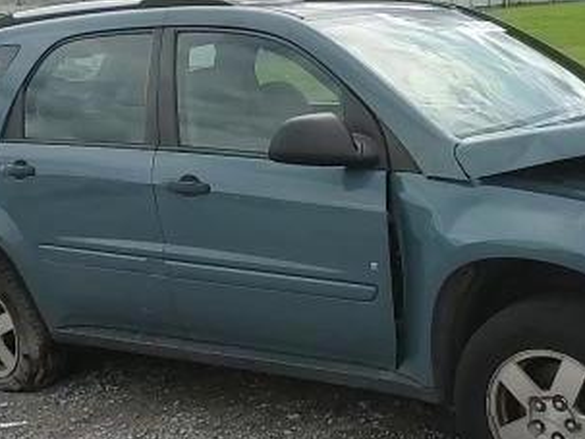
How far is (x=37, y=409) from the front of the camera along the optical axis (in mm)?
5034

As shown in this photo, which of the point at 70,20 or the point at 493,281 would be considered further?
the point at 70,20

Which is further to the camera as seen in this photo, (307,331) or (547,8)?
(547,8)

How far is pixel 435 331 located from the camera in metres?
3.55

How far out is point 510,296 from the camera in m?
3.49

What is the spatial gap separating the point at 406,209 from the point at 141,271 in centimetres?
135

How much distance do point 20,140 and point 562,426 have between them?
2.87m

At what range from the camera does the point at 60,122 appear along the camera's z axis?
4.82m

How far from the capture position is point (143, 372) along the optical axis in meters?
5.33

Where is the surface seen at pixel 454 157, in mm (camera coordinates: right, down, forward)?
(537, -206, 3457)

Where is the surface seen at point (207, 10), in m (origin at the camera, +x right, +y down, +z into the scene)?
(-0.33, -0.83, 4.31)

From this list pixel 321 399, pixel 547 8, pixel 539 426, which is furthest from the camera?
pixel 547 8

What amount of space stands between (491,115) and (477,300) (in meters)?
0.75

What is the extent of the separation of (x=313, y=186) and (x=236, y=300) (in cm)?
61

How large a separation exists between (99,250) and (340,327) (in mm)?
1282

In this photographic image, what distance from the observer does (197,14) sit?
4323mm

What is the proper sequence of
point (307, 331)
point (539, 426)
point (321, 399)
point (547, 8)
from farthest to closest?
1. point (547, 8)
2. point (321, 399)
3. point (307, 331)
4. point (539, 426)

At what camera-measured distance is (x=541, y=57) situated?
464 centimetres

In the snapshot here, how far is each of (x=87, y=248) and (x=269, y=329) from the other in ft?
3.32

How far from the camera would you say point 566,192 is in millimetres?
3174

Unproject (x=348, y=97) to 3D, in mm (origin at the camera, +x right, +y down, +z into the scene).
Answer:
(201, -433, 3763)

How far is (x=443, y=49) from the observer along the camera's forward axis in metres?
4.25

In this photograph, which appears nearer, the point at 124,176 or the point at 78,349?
the point at 124,176
